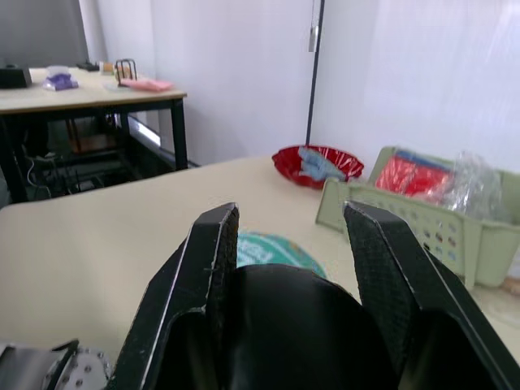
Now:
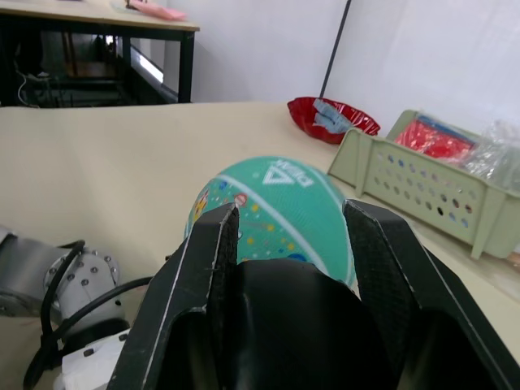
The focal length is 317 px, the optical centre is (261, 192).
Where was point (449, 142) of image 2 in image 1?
[428, 174]
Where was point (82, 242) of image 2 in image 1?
[76, 341]
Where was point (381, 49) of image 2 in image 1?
[353, 92]
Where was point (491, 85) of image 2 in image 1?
[458, 113]
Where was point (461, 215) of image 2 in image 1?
[447, 248]
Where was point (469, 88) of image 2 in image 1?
[439, 117]
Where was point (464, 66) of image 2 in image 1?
[430, 98]
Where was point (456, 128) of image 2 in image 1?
[432, 158]
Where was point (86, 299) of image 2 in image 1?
out of view
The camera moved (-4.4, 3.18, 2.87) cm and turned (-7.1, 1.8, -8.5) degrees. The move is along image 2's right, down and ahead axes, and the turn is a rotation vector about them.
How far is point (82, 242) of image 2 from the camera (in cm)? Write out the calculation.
Same point in image 1: (76, 341)
Lens distortion: small
With the camera's turn undone = (76, 341) rotated by (7.1, -1.8, 8.5) degrees = (54, 270)
Disparity in x = 54 - 82 = -28 px
Pixels from centre = 54 - 261 = -207 px
Depth = (focal length * move right - pixels from centre * move ahead) / disparity = (317 * (-4.4) - (-207) * 2.87) / (-28) = (-1394.8 - (-594.09)) / (-28) = -800.71 / (-28) = 28.6 cm
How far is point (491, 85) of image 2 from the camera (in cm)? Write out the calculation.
Same point in image 1: (458, 113)
Lens distortion: small
With the camera's turn undone = (458, 113) rotated by (7.1, -1.8, 8.5) degrees = (463, 102)
Disparity in x = 463 - 491 = -28 px
Pixels from centre = 463 - 261 = 202 px
Depth = (focal length * move right - pixels from centre * move ahead) / disparity = (317 * (-4.4) - 202 * 2.87) / (-28) = (-1394.8 - 579.74) / (-28) = -1974.54 / (-28) = 70.5 cm
